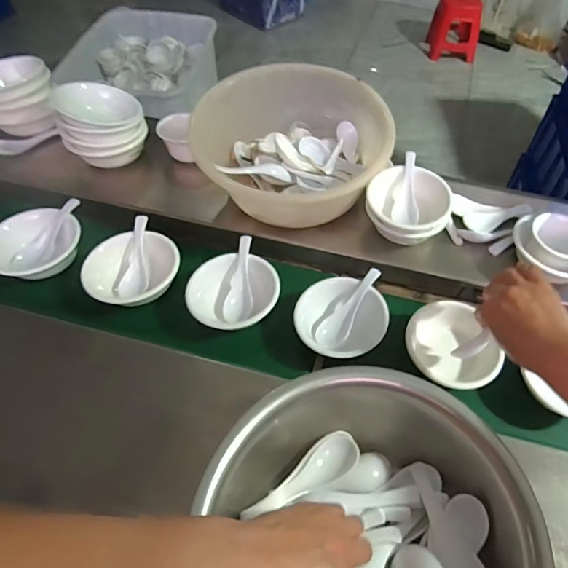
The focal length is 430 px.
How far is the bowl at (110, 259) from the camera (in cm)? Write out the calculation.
Edges: (80, 269), (179, 268)
Actual size ≈ 13.1 cm
Apparent size = √((179 - 80)² + (269 - 268)²) = 99 px
Depth = focal length · actual size / apparent size = 430 · 13.1 / 99 = 56.9 cm
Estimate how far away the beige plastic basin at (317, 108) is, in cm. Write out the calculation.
Edges: (187, 138), (396, 138)
Actual size ≈ 29.7 cm
Apparent size = 396 - 187 = 209 px
Depth = focal length · actual size / apparent size = 430 · 29.7 / 209 = 61.1 cm
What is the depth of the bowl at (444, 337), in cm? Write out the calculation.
Edges: (406, 350), (503, 350)
Actual size ≈ 11.7 cm
Apparent size = 503 - 406 = 97 px
Depth = focal length · actual size / apparent size = 430 · 11.7 / 97 = 51.9 cm
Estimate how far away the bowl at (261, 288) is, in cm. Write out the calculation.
Edges: (185, 291), (280, 291)
Actual size ≈ 12.3 cm
Apparent size = 280 - 185 = 95 px
Depth = focal length · actual size / apparent size = 430 · 12.3 / 95 = 55.7 cm
